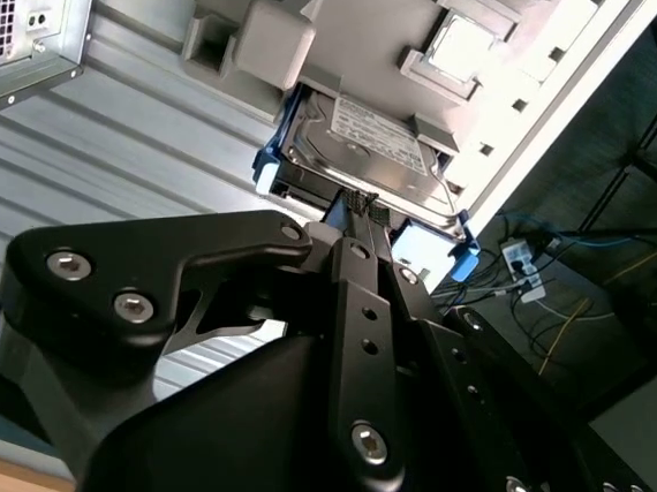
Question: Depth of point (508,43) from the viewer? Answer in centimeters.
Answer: 30.4 cm

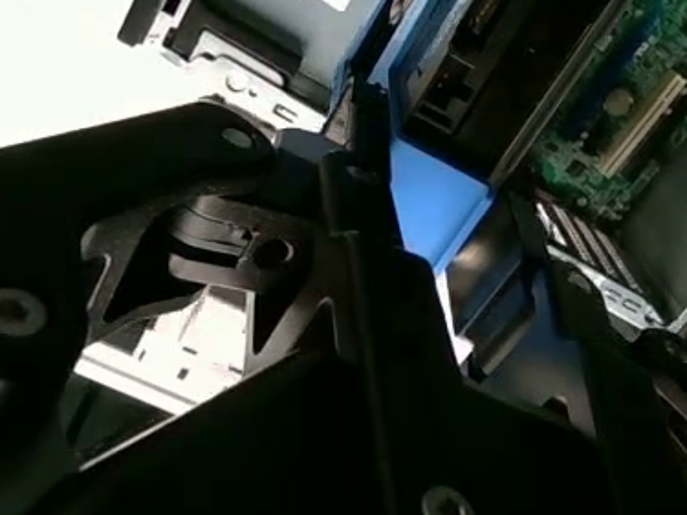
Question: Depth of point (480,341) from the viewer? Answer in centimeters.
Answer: 12.8 cm

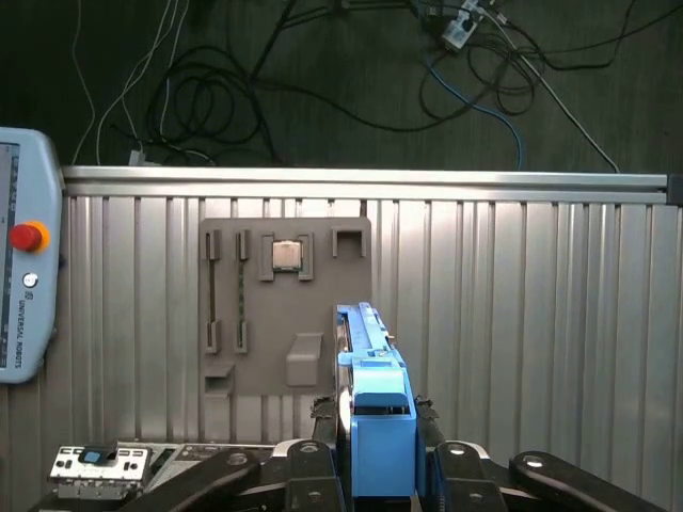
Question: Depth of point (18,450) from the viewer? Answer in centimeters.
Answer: 52.2 cm

